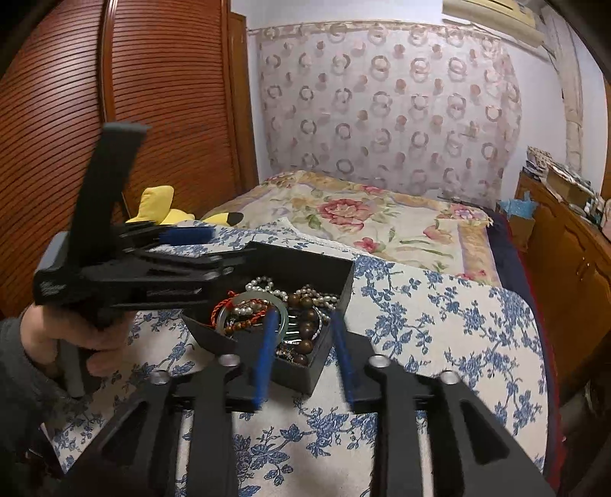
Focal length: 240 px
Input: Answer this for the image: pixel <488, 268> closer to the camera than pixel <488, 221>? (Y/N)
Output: Y.
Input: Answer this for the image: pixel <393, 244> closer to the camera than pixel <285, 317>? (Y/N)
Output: N.
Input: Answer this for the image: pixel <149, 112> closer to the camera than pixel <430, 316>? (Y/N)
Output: N.
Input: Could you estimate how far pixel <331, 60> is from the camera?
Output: 1437 millimeters.
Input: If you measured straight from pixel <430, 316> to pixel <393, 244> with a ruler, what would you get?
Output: 657 millimeters.
